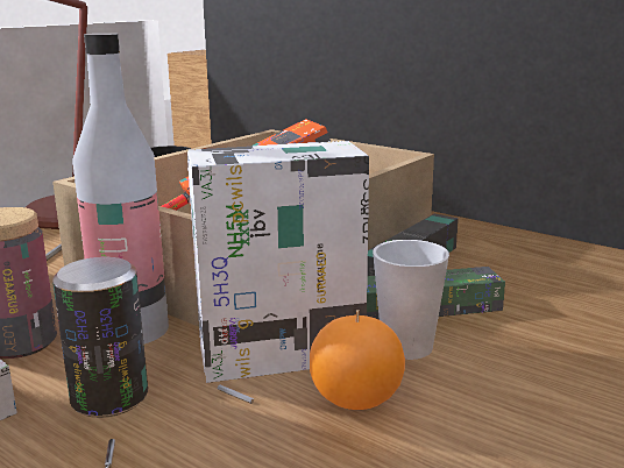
Input: How far away from the viewer does point [192, 323] sit?
Output: Approximately 74.7 cm
Input: How far from the jar near [9, 281] is the bottle near [119, 184]?
Output: Approximately 13.7 cm
Input: the cup near [410, 291] or point [461, 82] nearer to camera
Output: The cup near [410, 291]
Input: Taking the bottle near [119, 184] as the reference, how far behind it is point [243, 140] in depth?
Output: Approximately 43.0 cm
Input: How far away from the viewer does the box near [276, 250] sit?
Output: Approximately 60.9 cm
